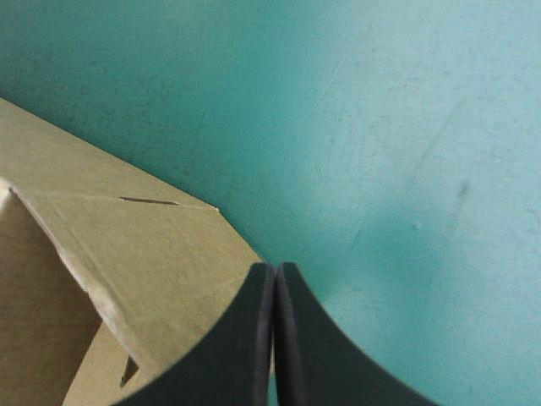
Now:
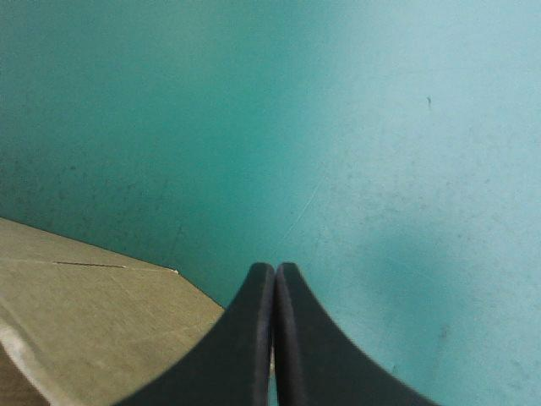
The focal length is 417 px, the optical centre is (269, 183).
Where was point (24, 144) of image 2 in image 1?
[42, 42]
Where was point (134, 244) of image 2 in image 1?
[158, 133]
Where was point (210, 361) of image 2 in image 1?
on the gripper
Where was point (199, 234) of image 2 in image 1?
[223, 119]
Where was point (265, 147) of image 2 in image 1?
[289, 30]
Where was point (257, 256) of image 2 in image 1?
[282, 136]
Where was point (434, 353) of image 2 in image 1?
[454, 213]
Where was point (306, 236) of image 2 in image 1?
[330, 114]
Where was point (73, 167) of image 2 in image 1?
[93, 62]
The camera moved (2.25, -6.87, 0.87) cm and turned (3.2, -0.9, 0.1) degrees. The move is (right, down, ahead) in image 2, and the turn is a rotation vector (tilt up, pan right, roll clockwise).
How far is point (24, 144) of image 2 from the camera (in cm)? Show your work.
Same point in image 1: (42, 42)
Lens distortion: small
Without the rotation = (42, 42) rotated by (-3.2, 0.9, -0.1) degrees = (54, 69)
Disparity in y = 69 - 144 = -75 px
Pixels from centre = 69 - 183 = -114 px
Depth = (focal length × move down - pixels from centre × move ahead) / disparity = (417 × (-6.87) - (-114) × 0.87) / (-75) = (-2864.79 - (-99.18)) / (-75) = -2765.61 / (-75) = 36.9 cm
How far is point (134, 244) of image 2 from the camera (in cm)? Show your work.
Same point in image 1: (158, 133)
Lens distortion: small
Without the rotation = (158, 133) rotated by (-3.2, 0.9, -0.1) degrees = (165, 157)
Disparity in y = 157 - 244 = -87 px
Pixels from centre = 157 - 183 = -26 px
Depth = (focal length × move down - pixels from centre × move ahead) / disparity = (417 × (-6.87) - (-26) × 0.87) / (-87) = (-2864.79 - (-22.62)) / (-87) = -2842.17 / (-87) = 32.7 cm
